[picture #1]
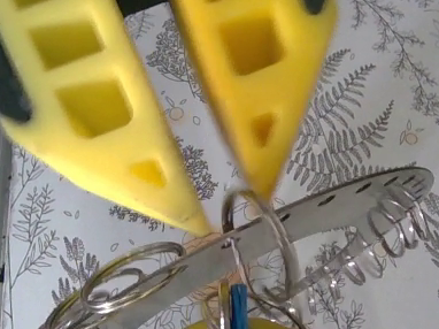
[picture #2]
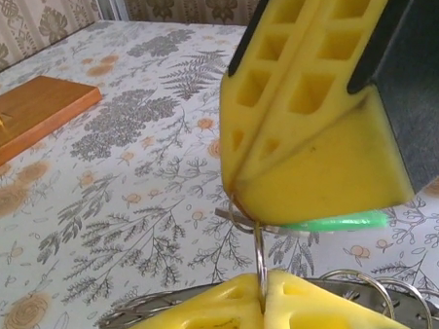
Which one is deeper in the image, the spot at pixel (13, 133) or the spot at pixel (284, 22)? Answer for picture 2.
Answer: spot at pixel (13, 133)
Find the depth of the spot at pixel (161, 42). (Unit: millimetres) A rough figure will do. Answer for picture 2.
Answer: 664
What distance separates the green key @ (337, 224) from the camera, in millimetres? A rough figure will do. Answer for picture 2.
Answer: 93
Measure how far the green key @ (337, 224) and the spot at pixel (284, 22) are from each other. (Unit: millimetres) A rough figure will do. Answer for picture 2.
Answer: 56
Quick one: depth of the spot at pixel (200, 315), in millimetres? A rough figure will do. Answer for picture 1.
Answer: 230
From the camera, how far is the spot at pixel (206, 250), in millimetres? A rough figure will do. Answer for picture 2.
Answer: 297
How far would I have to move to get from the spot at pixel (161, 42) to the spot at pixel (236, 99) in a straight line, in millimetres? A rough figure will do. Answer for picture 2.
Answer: 606
